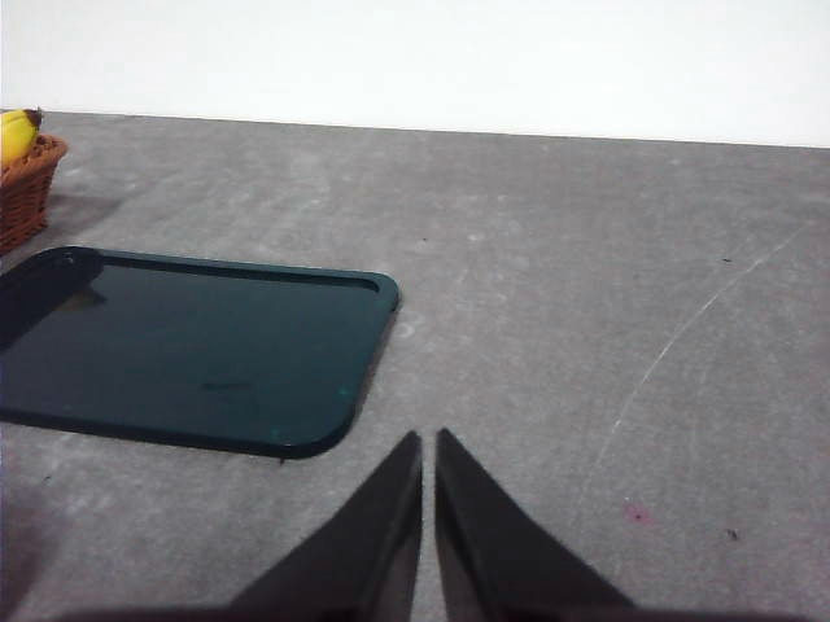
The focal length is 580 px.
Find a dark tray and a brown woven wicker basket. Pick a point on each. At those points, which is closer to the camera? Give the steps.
Dark tray: pixel (221, 355), depth ≈ 33.4 cm
Brown woven wicker basket: pixel (27, 178), depth ≈ 43.2 cm
Depths: 33.4 < 43.2
Closer: dark tray
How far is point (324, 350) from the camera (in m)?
0.34
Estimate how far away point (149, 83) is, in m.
0.73
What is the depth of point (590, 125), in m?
0.68
